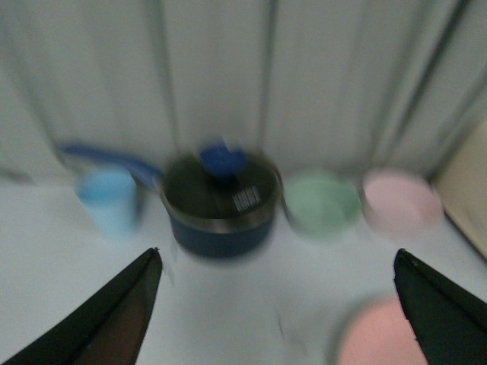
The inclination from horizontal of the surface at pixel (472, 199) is 89°.
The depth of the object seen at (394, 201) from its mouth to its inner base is 0.036 m.
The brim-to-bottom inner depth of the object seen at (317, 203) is 0.038 m.
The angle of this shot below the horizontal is 39°.
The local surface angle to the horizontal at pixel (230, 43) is 84°.
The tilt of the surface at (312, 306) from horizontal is 0°.
